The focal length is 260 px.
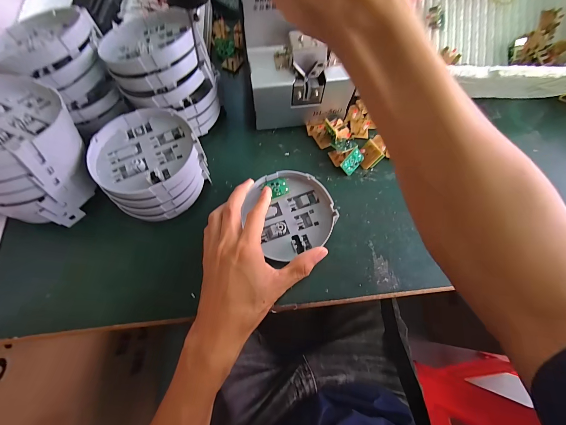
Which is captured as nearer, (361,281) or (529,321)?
(529,321)

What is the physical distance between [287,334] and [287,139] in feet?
1.22

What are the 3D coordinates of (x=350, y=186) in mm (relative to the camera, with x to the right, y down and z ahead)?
(86, -33, 338)

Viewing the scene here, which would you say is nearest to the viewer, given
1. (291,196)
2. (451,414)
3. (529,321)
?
(529,321)

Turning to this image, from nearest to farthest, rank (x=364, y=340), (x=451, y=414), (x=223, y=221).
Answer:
(x=223, y=221) < (x=364, y=340) < (x=451, y=414)

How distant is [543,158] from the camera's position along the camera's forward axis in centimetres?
35.4

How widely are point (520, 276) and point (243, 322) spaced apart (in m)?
0.20

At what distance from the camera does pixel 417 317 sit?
0.98m

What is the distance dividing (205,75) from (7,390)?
464 mm

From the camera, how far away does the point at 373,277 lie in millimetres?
296

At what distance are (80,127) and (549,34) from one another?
632 mm

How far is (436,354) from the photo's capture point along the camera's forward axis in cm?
91.8

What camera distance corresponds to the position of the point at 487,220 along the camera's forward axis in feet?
0.51

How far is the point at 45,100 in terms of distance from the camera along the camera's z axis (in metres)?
0.25

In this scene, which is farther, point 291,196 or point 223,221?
point 291,196

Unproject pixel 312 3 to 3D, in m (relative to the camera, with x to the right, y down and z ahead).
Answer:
(0.015, -0.104, 0.132)

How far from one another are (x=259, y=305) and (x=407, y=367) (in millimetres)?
338

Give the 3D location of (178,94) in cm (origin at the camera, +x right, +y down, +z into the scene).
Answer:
(-11.4, -12.8, 28.9)

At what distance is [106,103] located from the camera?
30.6 cm

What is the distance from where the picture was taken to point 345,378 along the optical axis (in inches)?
17.16

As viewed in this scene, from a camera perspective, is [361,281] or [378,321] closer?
[361,281]

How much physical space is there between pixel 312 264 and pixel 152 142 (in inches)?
8.40

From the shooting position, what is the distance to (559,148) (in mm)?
360
